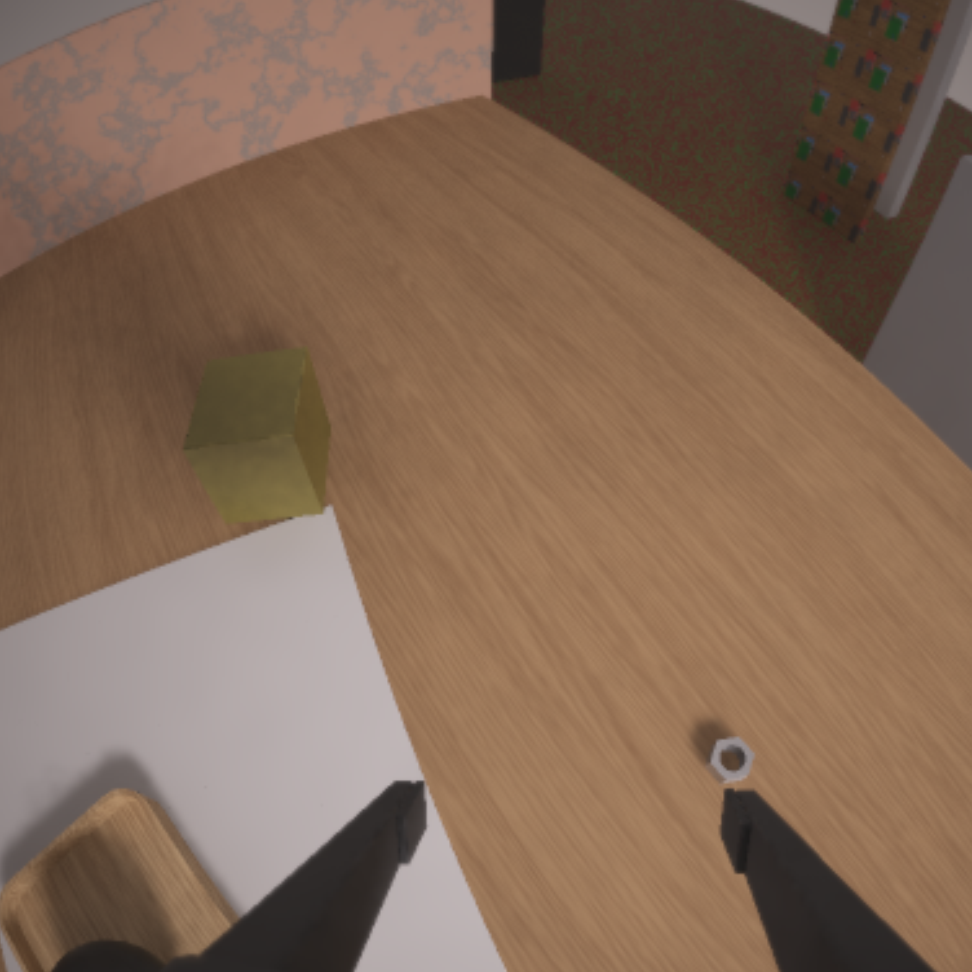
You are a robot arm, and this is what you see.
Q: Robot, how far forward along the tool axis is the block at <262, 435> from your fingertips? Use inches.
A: It's 6.5 in.
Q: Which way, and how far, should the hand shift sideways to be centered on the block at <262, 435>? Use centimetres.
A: Maybe 15.1 cm left.
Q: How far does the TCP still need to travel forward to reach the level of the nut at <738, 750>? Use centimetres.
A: Estimated 16.2 cm.
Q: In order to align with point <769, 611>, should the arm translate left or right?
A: Right, that's it.
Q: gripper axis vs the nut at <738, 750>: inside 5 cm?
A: nope
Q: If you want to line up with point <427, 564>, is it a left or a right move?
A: Confirmed: left.
